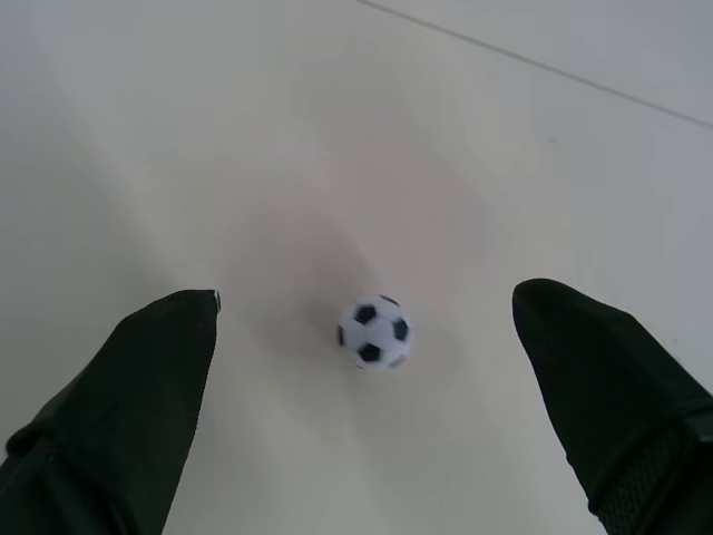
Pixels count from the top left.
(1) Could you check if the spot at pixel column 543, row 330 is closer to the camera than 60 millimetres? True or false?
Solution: false
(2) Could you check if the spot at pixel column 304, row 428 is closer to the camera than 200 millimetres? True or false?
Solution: true
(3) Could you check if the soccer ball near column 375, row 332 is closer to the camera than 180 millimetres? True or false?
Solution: true
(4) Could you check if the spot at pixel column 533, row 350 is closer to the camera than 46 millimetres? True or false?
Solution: false
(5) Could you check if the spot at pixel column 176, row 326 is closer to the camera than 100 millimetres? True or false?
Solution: true
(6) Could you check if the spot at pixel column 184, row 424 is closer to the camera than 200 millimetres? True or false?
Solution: true
